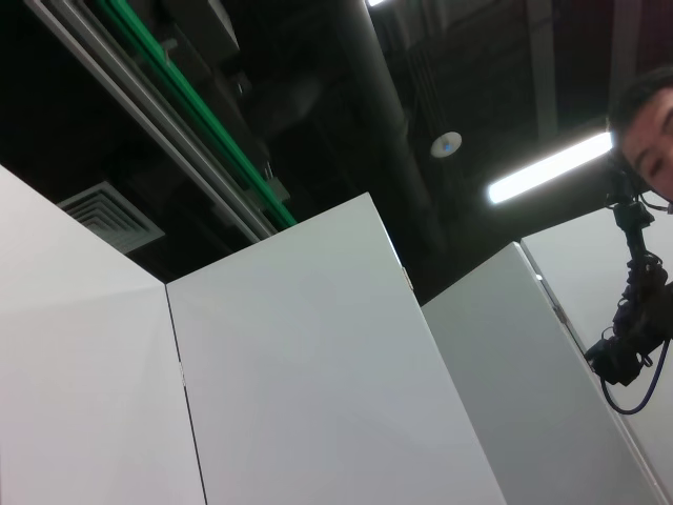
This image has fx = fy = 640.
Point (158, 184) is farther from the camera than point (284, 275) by 148 cm.
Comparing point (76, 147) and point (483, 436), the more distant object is point (76, 147).
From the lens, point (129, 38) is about 201 cm away.
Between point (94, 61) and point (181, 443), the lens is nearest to point (181, 443).
